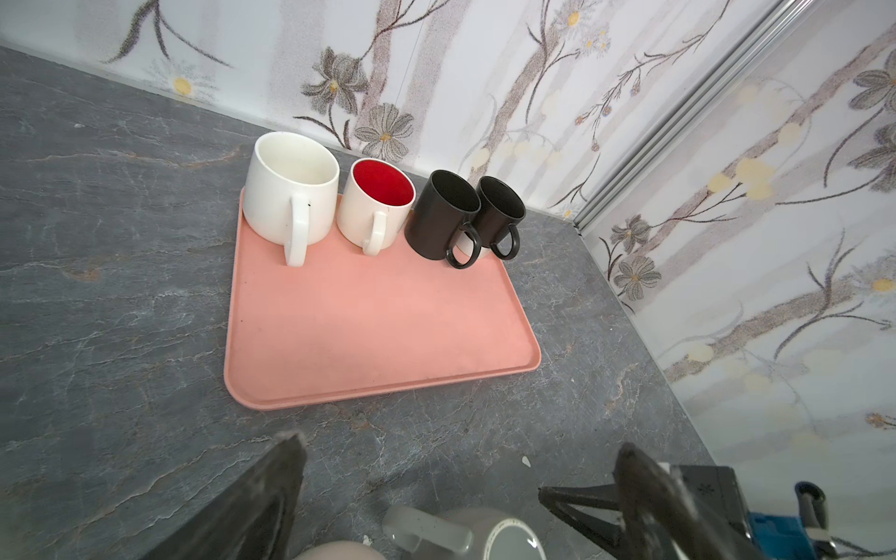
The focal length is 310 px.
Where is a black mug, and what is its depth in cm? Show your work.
Pixel: (446, 206)
Endpoints: (433, 259), (468, 183)
Size in pixels = sqrt((468 - 433)**2 + (259 - 183)**2) = 84 px
Actual size ~ 11.9 cm
Distance from the camera = focal length * actual size / size in pixels = 310 * 11.9 / 84 = 43.9 cm
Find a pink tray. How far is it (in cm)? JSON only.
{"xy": [353, 325], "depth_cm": 34.7}
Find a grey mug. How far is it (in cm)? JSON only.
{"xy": [474, 533], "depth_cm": 20.6}
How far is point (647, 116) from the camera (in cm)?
72.2
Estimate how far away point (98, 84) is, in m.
0.364
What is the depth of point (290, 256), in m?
0.317
